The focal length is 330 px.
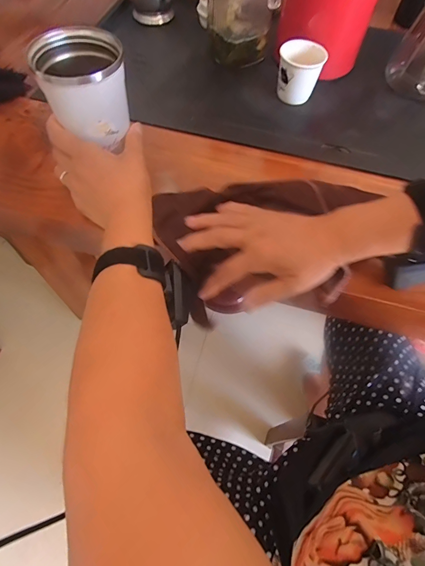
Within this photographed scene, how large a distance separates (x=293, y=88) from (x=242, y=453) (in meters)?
0.553

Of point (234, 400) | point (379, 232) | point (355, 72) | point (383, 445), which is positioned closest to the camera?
point (379, 232)

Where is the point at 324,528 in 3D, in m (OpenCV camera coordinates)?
(0.080, 0.175, 0.234)

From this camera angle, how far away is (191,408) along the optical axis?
0.856 m

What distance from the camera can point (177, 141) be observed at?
0.425 metres

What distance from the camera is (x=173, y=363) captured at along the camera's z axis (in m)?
0.235

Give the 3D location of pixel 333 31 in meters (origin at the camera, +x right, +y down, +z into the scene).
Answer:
(0.171, -0.356, 0.466)

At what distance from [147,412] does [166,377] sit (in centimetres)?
3.2

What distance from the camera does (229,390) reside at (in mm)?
921

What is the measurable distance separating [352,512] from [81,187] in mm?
362

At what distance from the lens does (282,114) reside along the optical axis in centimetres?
47.8

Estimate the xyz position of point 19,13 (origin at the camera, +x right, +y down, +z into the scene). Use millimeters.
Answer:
(-510, -714, 868)

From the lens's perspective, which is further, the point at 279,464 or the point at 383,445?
the point at 279,464

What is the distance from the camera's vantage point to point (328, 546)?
8.25 inches

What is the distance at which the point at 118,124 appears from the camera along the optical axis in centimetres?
34.4

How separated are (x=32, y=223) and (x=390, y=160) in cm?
46.3

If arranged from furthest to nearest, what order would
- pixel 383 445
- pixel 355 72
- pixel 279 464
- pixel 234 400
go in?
pixel 234 400 → pixel 355 72 → pixel 279 464 → pixel 383 445

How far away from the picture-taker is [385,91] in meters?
0.488

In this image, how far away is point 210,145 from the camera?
1.408 ft

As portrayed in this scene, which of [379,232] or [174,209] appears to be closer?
[379,232]

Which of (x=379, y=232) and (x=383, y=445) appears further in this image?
(x=383, y=445)

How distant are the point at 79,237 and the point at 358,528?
0.373 metres

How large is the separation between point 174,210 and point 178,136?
0.393 feet
